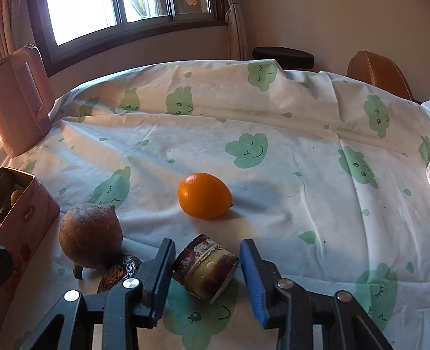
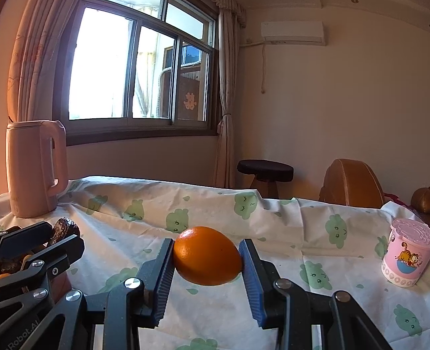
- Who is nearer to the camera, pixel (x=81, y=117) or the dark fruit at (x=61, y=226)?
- the dark fruit at (x=61, y=226)
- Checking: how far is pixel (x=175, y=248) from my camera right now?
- 105 millimetres
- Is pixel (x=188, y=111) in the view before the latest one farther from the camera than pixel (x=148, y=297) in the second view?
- yes
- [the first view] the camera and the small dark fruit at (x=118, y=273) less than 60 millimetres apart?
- no
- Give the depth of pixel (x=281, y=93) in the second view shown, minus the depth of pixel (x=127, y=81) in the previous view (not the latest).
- 1936 millimetres
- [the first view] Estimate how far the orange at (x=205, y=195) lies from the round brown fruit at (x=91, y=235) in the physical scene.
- 81 millimetres
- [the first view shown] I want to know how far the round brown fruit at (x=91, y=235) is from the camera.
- 102 millimetres
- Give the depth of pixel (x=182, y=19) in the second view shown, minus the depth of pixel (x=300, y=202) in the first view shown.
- 1639 millimetres
